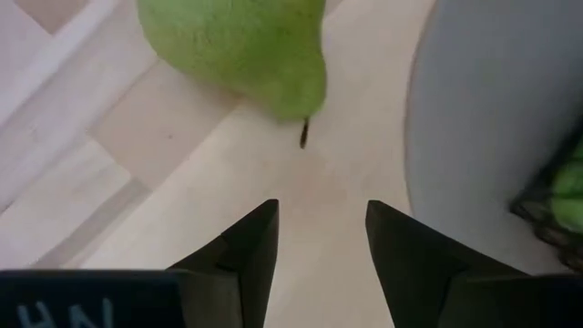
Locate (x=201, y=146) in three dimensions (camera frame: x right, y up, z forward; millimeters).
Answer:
(-53, 12, 169)

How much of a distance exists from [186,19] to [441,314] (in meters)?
0.122

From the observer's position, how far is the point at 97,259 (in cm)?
16.1

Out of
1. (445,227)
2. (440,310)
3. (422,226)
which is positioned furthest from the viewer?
(445,227)

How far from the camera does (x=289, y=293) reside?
0.577ft

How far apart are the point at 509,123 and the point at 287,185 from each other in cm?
15.6

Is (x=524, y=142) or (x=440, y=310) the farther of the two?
(x=524, y=142)

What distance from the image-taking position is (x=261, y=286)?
0.083 m

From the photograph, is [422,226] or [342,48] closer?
[422,226]

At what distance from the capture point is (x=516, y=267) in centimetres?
19.6

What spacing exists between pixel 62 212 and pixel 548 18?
12.99 inches

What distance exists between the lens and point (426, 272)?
6.4cm

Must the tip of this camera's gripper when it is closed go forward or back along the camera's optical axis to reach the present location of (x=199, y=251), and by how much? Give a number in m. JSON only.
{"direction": "back", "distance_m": 0.041}

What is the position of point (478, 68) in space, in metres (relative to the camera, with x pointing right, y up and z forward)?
(0.123, 0.066, 0.194)

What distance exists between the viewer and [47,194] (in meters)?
0.157

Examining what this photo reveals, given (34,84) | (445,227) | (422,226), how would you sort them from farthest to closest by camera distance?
(445,227)
(34,84)
(422,226)

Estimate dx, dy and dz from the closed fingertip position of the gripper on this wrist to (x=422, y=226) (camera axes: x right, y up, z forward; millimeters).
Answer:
(26, 3, -27)

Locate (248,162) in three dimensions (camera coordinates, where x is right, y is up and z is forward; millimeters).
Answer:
(-27, 3, 173)

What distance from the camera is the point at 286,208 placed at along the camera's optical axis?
176mm

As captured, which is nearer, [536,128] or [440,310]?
[440,310]

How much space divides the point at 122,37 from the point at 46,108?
56 mm

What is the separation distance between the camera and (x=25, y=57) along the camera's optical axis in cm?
15.6

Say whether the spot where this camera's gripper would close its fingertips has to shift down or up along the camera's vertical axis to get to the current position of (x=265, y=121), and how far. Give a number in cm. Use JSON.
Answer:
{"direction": "up", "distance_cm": 4.6}

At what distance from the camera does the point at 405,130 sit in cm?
18.7

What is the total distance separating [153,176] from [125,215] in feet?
0.087

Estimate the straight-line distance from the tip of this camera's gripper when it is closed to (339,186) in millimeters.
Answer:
74

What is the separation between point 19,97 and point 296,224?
166mm
